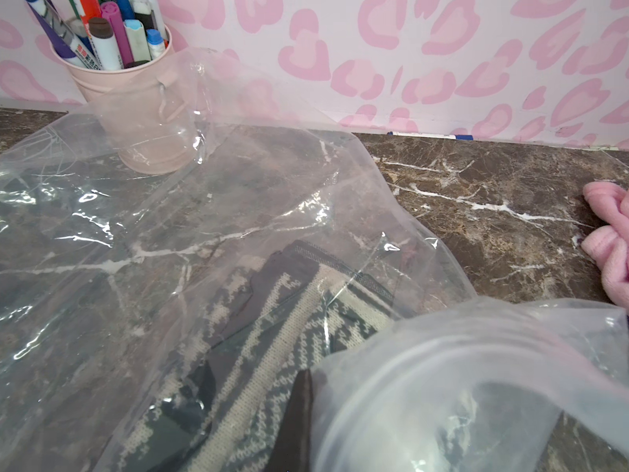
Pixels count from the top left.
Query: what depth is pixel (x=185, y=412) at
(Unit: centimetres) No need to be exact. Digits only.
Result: 17
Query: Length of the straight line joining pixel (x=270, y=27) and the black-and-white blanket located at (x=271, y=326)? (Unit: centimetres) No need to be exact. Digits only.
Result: 32
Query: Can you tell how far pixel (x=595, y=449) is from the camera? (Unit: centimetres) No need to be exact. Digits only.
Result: 24
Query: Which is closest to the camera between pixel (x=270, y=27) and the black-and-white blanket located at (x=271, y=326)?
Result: black-and-white blanket located at (x=271, y=326)
